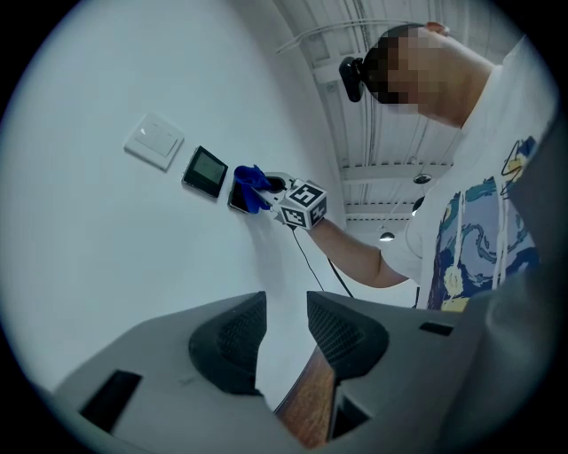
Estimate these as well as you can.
[INFO] larger camera distance the dark panel at pixel [236, 197] or the spot at [256, 324]: the dark panel at pixel [236, 197]
[INFO] the spot at [275, 150] depth estimate: 20.7 inches
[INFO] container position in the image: container not visible
[INFO] the spot at [302, 334] camera range: 29.6 inches
